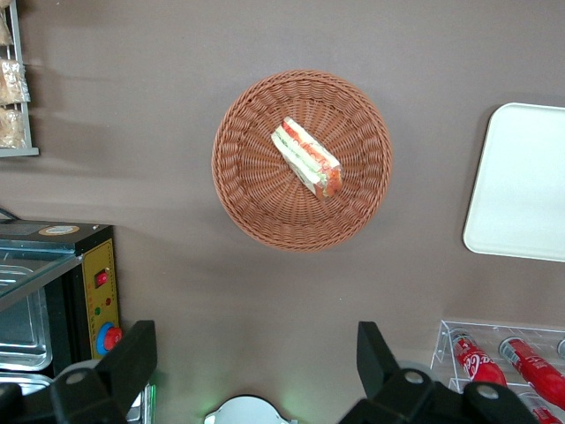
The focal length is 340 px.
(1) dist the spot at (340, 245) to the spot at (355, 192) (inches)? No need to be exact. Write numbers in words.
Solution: Four inches.
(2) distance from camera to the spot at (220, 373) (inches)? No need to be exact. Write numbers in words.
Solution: Twenty-eight inches.
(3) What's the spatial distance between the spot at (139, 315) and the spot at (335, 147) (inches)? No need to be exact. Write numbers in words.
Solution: Twenty inches.
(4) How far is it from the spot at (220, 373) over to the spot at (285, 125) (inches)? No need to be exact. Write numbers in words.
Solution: Twenty-one inches.
